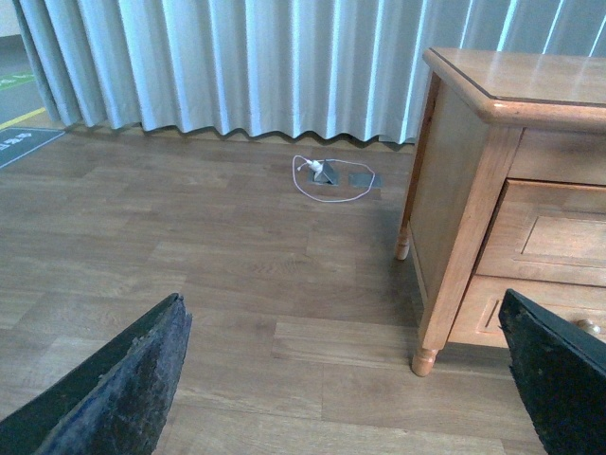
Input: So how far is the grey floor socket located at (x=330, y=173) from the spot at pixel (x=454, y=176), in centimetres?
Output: about 94.2 centimetres
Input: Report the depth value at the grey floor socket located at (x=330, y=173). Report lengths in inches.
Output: about 58.6 inches
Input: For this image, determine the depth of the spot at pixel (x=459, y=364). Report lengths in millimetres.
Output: about 736 millimetres
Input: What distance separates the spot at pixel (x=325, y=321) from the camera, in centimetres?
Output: about 82.9 centimetres
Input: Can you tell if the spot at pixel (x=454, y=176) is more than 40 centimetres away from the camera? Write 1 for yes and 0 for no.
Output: 1
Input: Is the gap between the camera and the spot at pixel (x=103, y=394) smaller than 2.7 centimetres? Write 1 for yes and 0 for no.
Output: 0
